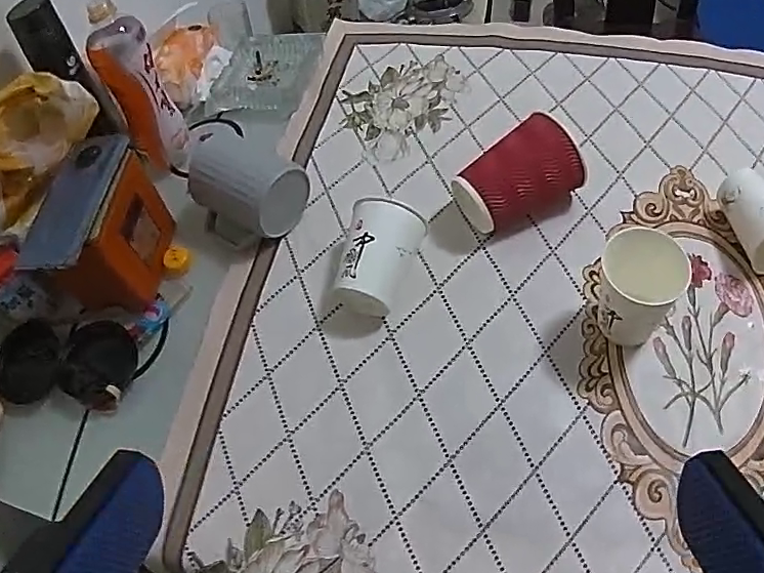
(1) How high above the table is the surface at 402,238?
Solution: 5.1 cm
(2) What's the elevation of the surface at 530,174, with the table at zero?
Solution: 5.9 cm
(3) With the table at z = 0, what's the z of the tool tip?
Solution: 34.7 cm
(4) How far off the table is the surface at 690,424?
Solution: 0.0 cm
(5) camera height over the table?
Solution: 47.4 cm
